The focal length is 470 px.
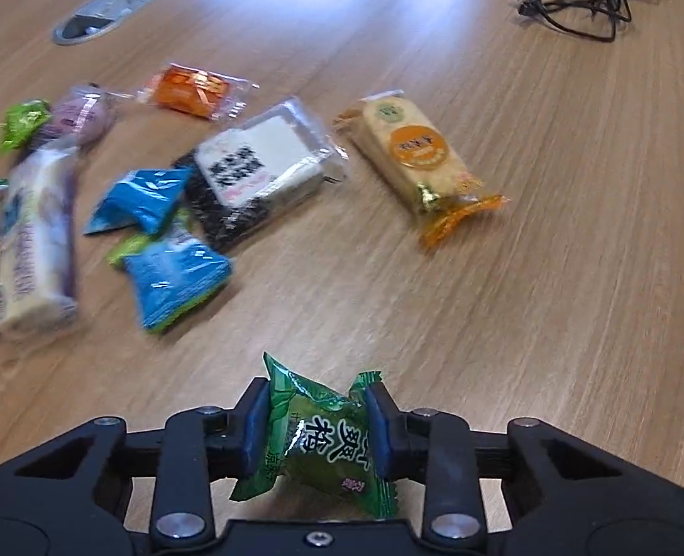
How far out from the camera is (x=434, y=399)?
0.200 m

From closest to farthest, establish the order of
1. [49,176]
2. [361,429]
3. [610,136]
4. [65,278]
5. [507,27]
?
[361,429] → [65,278] → [49,176] → [610,136] → [507,27]

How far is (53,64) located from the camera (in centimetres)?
34.7

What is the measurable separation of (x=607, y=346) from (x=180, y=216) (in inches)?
9.06

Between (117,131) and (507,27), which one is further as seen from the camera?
(507,27)

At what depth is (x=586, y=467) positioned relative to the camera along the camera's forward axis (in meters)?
0.074

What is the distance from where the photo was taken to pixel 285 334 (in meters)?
0.215

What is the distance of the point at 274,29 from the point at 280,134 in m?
0.160

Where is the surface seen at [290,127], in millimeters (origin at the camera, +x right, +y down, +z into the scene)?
(-28, -84, 253)

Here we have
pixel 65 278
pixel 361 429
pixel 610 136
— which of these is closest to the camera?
pixel 361 429

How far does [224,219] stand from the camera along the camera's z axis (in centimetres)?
23.0

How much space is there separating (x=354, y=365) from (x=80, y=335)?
139mm

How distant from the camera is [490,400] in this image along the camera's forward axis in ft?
0.652

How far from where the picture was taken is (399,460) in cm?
9.5

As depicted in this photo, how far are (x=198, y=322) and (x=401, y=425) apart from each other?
0.466ft

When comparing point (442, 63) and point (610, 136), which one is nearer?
point (610, 136)

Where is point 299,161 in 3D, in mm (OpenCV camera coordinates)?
(-22, -61, 239)

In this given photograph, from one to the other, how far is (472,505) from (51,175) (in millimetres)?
274

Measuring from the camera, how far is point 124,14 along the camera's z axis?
1.257 feet

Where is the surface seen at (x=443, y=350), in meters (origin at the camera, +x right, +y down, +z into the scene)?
(0.047, 0.033, 0.212)

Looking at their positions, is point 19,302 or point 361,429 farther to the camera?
point 19,302

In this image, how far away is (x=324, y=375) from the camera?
206 mm

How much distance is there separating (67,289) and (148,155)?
107mm
